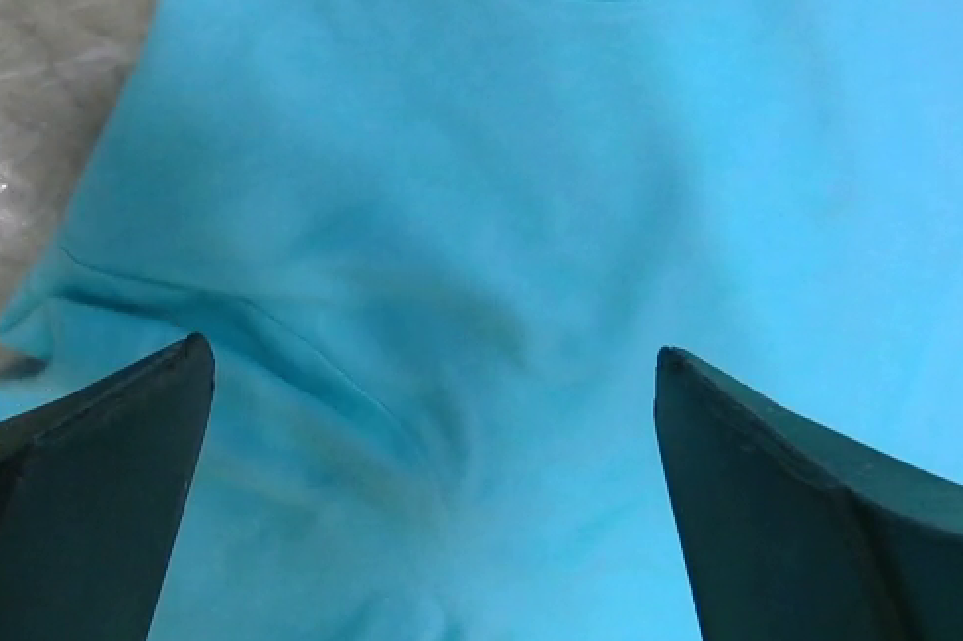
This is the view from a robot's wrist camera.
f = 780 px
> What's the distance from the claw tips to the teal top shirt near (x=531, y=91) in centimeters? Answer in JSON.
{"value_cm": 9}
